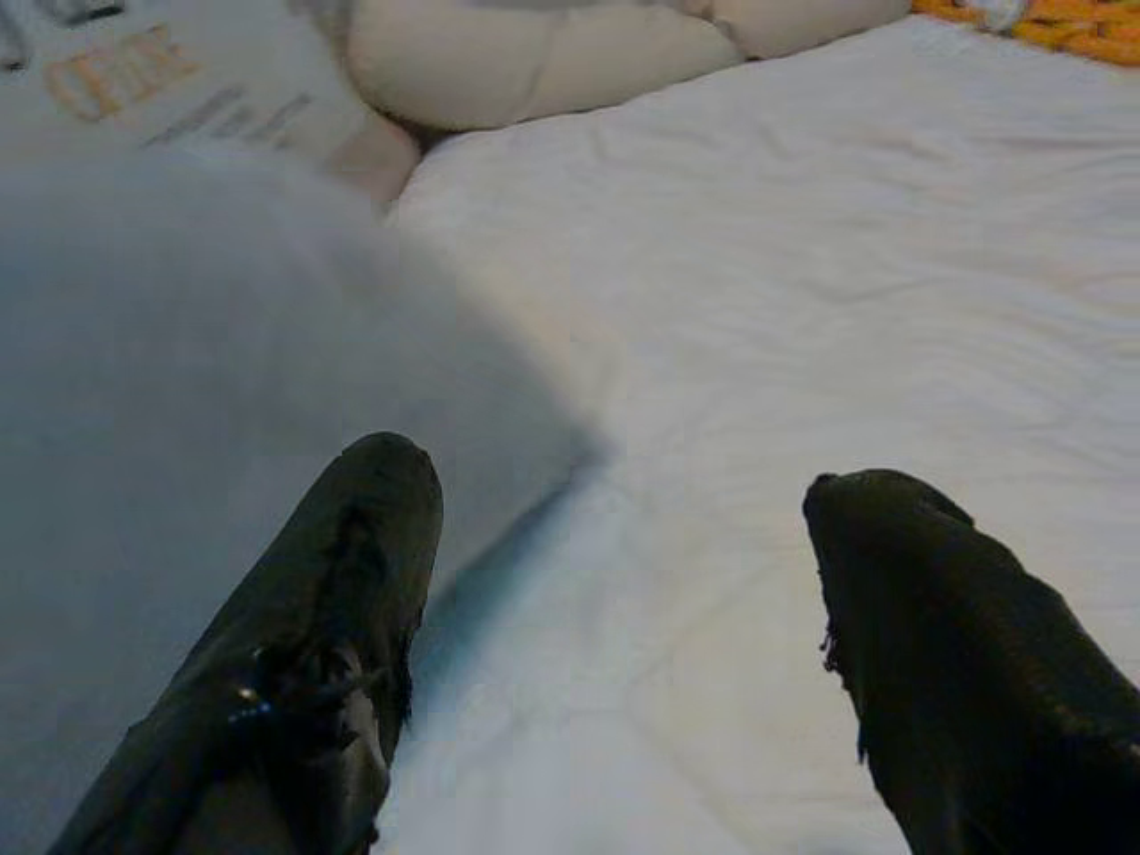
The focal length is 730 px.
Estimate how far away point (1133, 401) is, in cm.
33.0
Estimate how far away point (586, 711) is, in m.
0.256
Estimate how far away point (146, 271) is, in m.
0.223
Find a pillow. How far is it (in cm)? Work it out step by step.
Position in the image: (433, 63)
Edge pixels: (349, 62), (709, 71)
Size in pixels = sqrt((709 - 349)^2 + (71 - 62)^2) = 360 px
Physical size ≈ 44.6 cm
Distance from the camera = focal length * physical size / size in pixels = 730 * 44.6 / 360 = 90.4 cm
